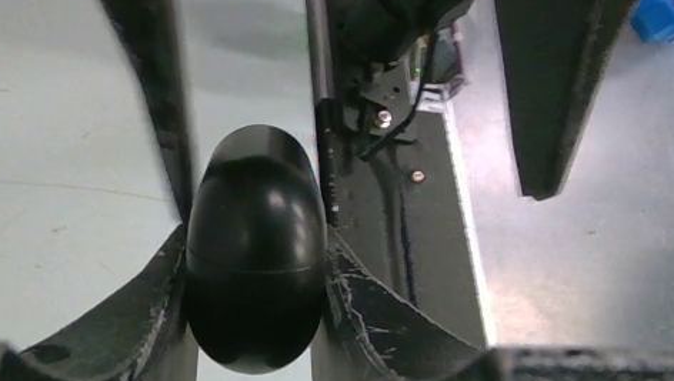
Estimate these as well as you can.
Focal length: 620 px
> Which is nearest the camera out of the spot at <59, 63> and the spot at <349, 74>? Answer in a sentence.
Of the two, the spot at <59, 63> and the spot at <349, 74>, the one nearest the camera is the spot at <59, 63>.
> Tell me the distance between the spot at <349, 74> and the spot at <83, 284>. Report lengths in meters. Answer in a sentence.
Measured in 3D, the distance from the spot at <349, 74> to the spot at <83, 284> is 0.273 m.
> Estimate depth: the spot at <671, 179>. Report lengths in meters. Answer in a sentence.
From where the picture was taken, the spot at <671, 179> is about 0.677 m away.
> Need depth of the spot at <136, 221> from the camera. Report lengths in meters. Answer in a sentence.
The spot at <136, 221> lies at roughly 0.393 m from the camera.
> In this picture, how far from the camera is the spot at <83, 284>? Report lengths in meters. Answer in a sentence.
The camera is separated from the spot at <83, 284> by 0.361 m.
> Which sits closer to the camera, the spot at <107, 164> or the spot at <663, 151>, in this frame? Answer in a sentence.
Of the spot at <107, 164> and the spot at <663, 151>, the one in front from the camera's view is the spot at <107, 164>.
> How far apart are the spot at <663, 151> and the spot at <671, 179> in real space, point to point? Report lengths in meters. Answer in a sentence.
In the real scene, the spot at <663, 151> and the spot at <671, 179> are separated by 0.032 m, point to point.
